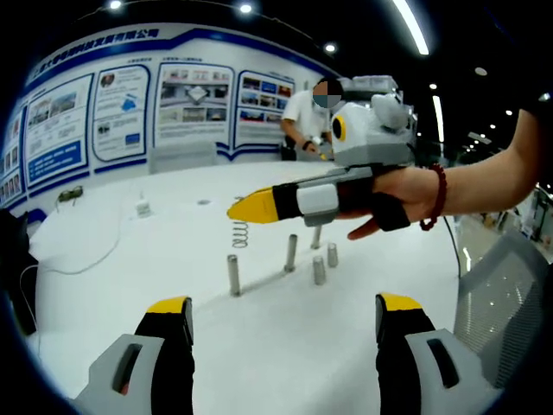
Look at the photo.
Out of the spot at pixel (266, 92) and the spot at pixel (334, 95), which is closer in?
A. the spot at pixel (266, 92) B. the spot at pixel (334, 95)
B
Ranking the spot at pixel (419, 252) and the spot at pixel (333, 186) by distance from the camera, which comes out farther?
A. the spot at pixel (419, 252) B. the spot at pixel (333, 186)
A
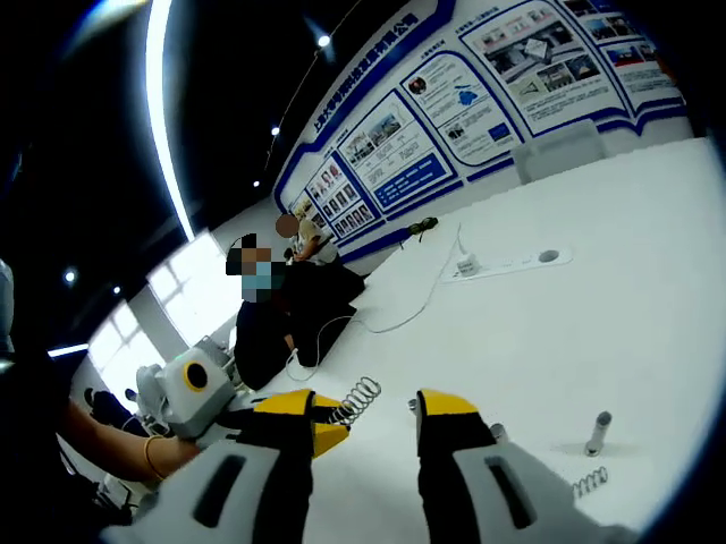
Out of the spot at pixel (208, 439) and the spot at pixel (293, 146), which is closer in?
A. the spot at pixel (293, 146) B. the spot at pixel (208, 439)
B
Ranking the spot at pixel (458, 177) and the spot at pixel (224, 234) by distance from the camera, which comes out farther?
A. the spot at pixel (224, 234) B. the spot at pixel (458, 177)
A
